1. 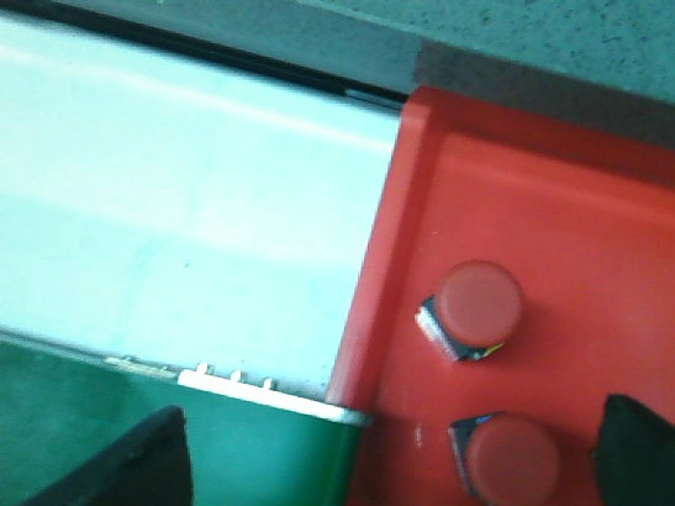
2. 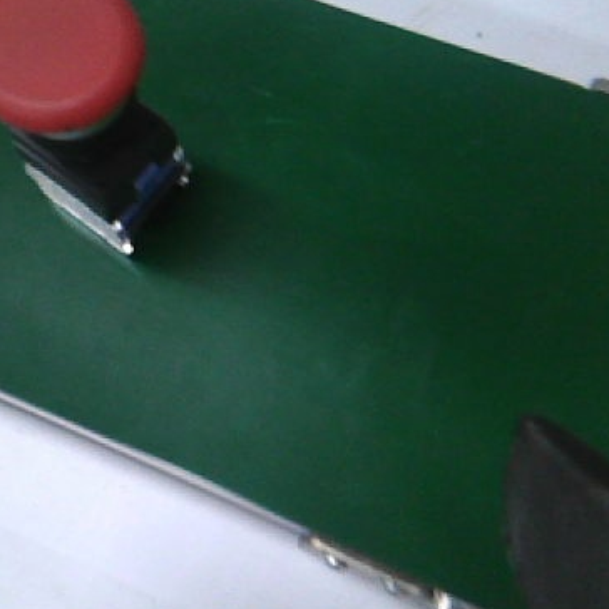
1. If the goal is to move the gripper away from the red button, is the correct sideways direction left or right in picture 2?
Right
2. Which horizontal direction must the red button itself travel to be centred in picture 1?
Left
